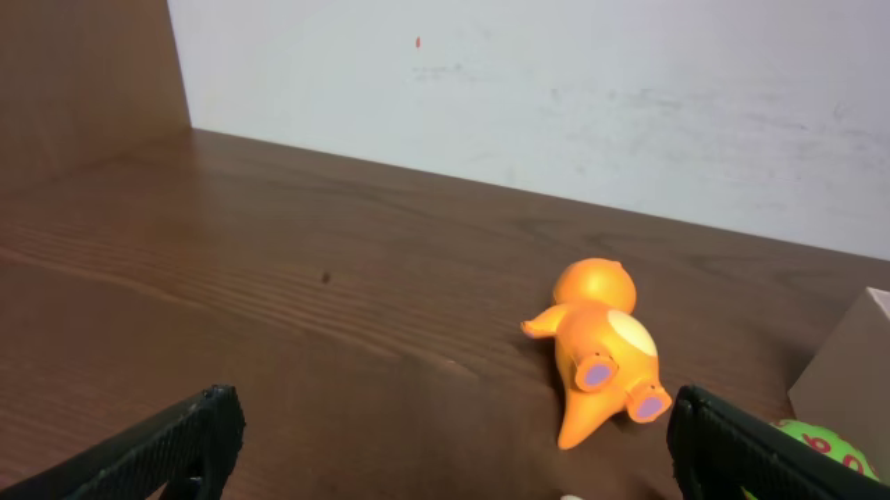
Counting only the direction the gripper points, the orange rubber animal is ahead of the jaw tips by 5.6 in.
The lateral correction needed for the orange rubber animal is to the right.
